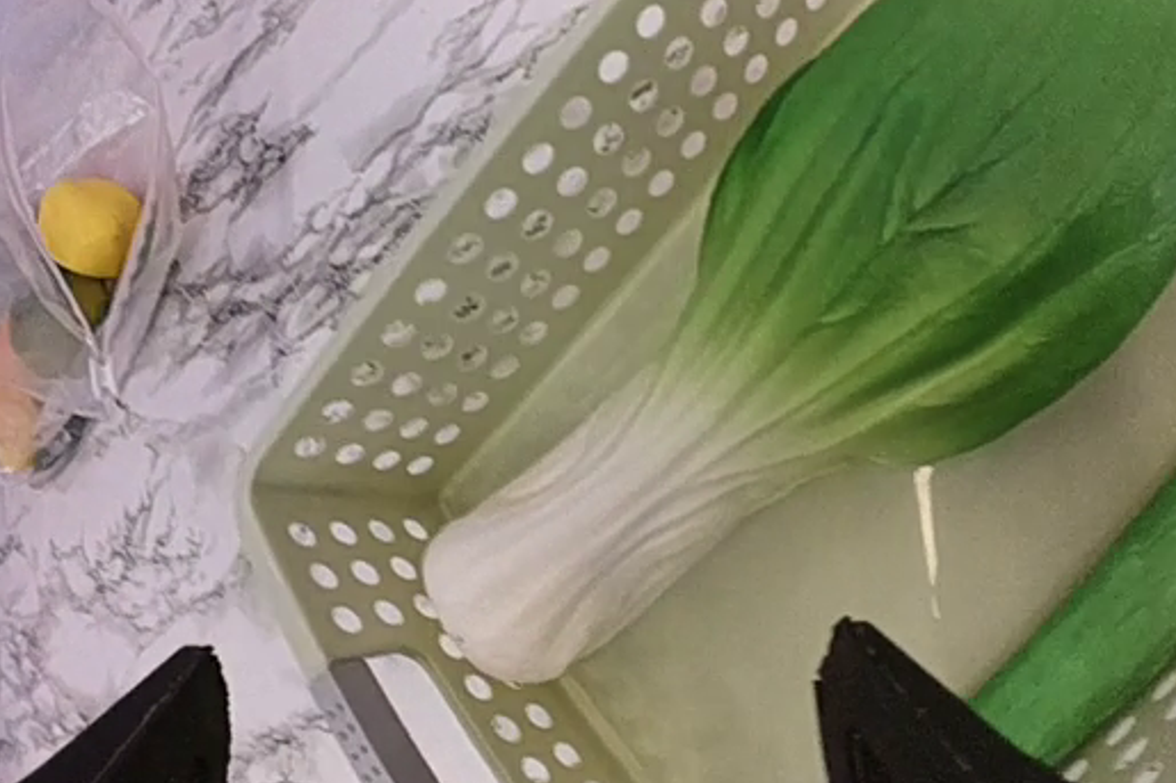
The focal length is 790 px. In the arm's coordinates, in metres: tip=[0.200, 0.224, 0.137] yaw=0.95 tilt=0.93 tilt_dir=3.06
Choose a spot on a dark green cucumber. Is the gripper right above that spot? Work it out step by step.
Dark green cucumber: pixel (1147, 594)
Where the gripper would land: (786, 595)
Error right in the image ≈ 0.094 m
Error up in the image ≈ -0.006 m
Image right, in the arm's axes = (cos(yaw), sin(yaw)) = (cos(0.95), sin(0.95)) = (0.582, 0.813)
Image up, in the arm's axes = (-sin(yaw), cos(yaw)) = (-0.813, 0.582)
Move = error right * image right + error up * image up = 0.094 * (0.582, 0.813) + (-0.006) * (-0.813, 0.582) = (0.060, 0.073) m
Target = tip + move = (0.200, 0.224) + (0.060, 0.073) = (0.260, 0.297) m
Length of the move = sqrt(0.060^2 + 0.073^2) = 0.094 m
Lined up (within 0.02 m)? 0.094 >= 0.02, so no
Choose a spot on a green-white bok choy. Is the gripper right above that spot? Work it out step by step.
Green-white bok choy: pixel (896, 275)
Where the gripper would land: (786, 595)
Error right in the image ≈ 0.045 m
Error up in the image ≈ 0.066 m
Image right, in the arm's axes = (cos(yaw), sin(yaw)) = (cos(0.95), sin(0.95)) = (0.582, 0.813)
Image up, in the arm's axes = (-sin(yaw), cos(yaw)) = (-0.813, 0.582)
Move = error right * image right + error up * image up = 0.045 * (0.582, 0.813) + 0.066 * (-0.813, 0.582) = (-0.027, 0.075) m
Target = tip + move = (0.200, 0.224) + (-0.027, 0.075) = (0.173, 0.299) m
Length of the move = sqrt((-0.027)^2 + 0.075^2) = 0.080 m
Lined up (within 0.02 m)? 0.080 >= 0.02, so no
